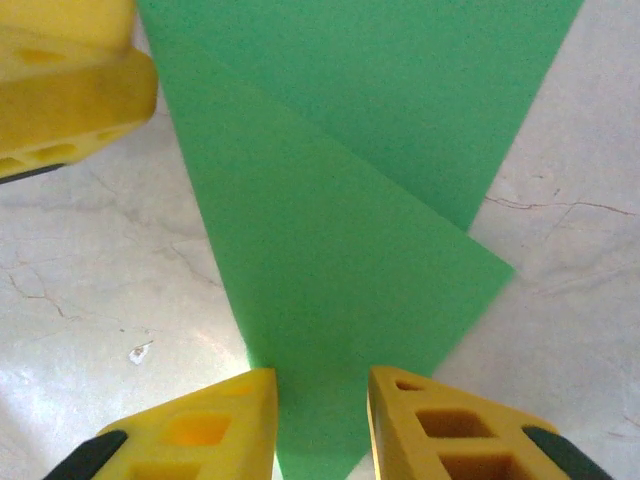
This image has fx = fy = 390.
The surface at (609, 62) is how far from the camera? No need to be exact. Say it as you would aloud.
Ten centimetres
What's the z-distance of the surface at (123, 326) from the camera? No need to be exact. Say it as you would aloud.
Fourteen centimetres
Estimate the distance between the camera and the surface at (623, 386). No need to be exact. Say it as you would aloud.
Nine centimetres
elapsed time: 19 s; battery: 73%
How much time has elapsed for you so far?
So far, 19 seconds have elapsed.
Estimate the distance between the camera and the paper at (350, 250). No need to be exact. Say it as you would aloud.
Eleven centimetres
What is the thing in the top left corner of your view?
A chunky yellow object with recesses
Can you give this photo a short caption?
Folded green paper on a marbled surface
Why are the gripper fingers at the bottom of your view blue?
They aren't blue; the fingers at the bottom are yellow with dark tips.
